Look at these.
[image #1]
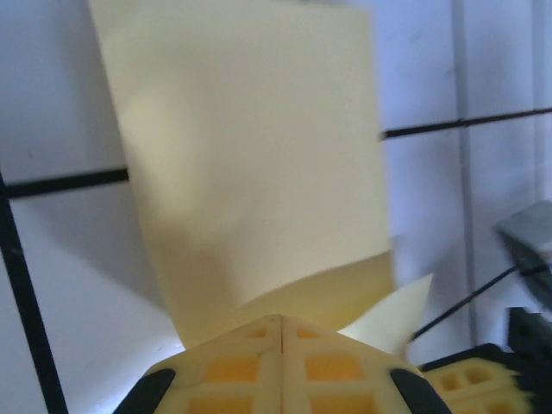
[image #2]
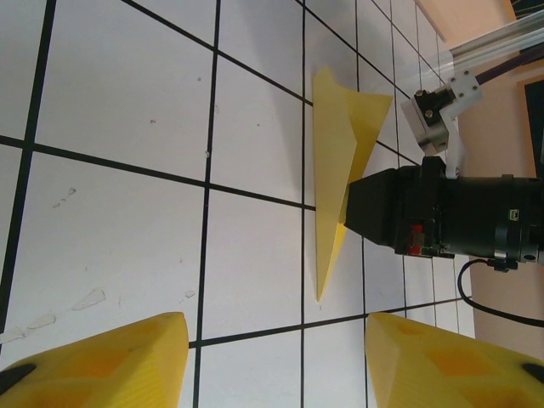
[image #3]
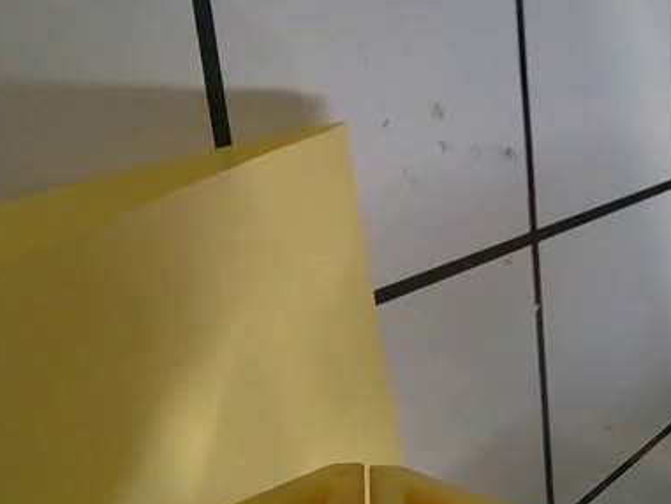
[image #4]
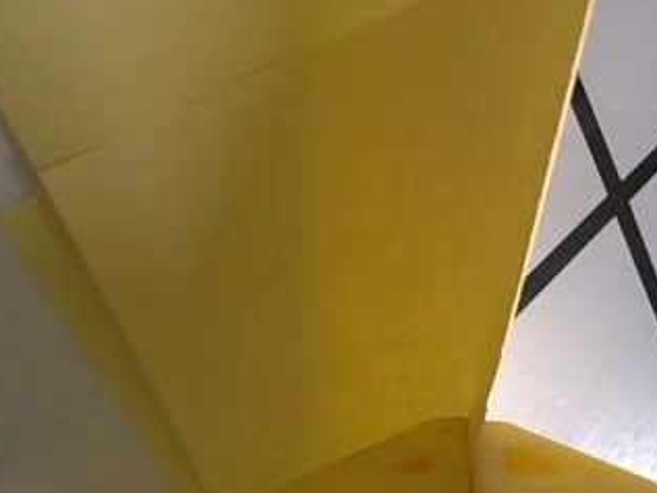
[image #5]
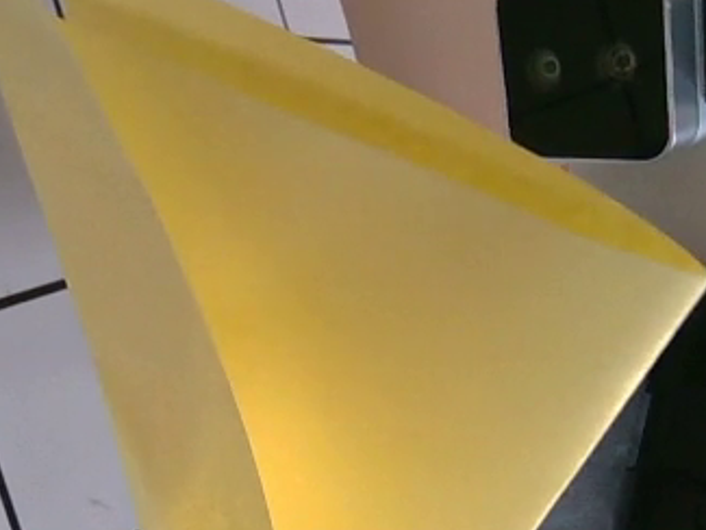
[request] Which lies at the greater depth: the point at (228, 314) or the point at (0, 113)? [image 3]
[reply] point at (228, 314)
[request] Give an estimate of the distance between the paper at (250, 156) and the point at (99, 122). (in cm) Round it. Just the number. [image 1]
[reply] 4
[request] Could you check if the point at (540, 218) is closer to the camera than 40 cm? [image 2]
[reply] Yes
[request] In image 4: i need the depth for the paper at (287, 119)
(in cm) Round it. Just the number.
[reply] 10
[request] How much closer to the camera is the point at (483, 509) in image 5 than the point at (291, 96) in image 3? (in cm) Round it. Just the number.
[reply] 2
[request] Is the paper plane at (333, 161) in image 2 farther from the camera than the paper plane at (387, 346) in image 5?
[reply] Yes
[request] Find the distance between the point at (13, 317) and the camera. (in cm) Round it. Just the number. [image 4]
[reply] 9
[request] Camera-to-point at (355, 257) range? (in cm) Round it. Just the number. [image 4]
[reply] 11
